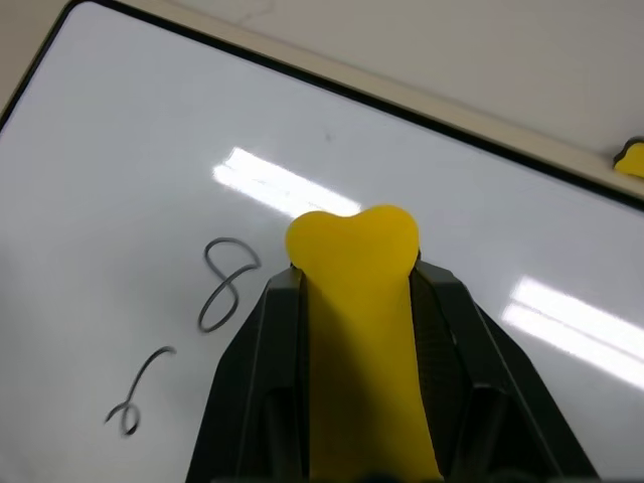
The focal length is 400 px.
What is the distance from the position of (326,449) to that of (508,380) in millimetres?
44

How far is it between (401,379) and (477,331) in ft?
0.080

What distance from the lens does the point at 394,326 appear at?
90 mm

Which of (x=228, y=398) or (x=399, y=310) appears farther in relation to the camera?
(x=399, y=310)

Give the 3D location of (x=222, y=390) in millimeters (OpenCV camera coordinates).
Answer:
(-15, 24, 64)

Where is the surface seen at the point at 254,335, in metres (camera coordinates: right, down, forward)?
(-0.011, 0.017, 0.072)

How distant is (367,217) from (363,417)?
0.046 metres

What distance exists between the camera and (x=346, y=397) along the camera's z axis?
0.288 feet

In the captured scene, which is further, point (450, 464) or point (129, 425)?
point (129, 425)

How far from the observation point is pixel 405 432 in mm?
85

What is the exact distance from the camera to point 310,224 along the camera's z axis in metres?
0.099

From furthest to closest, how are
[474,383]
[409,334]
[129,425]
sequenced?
[129,425] → [409,334] → [474,383]

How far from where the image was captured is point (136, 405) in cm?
14.7

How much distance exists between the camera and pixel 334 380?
88mm

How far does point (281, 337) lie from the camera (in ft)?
0.228

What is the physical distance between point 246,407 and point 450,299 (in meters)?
0.043

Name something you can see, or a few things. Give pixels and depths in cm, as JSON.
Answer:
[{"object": "eraser", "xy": [361, 302], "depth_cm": 9.2}]

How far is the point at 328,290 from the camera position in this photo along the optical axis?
93mm
